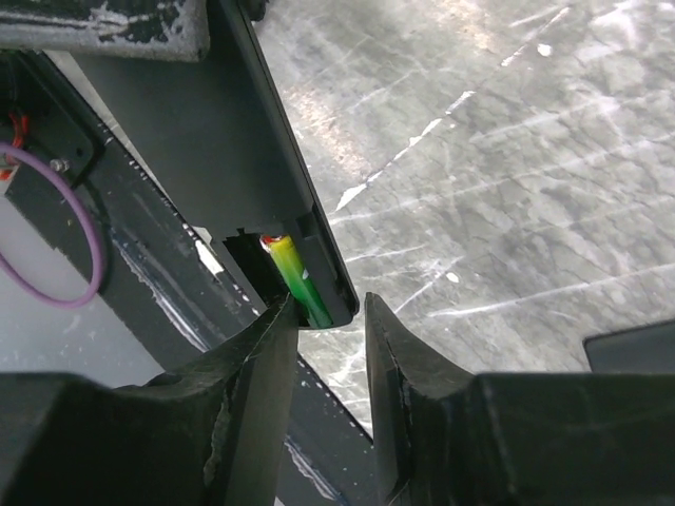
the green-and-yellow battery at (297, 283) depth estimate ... 0.133 meters.
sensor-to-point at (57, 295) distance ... 0.380 meters.
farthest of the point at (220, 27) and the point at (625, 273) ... The point at (625, 273).
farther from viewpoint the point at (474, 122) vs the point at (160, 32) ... The point at (474, 122).
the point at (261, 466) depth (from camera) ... 0.084 meters.
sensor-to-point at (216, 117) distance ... 0.093 meters.
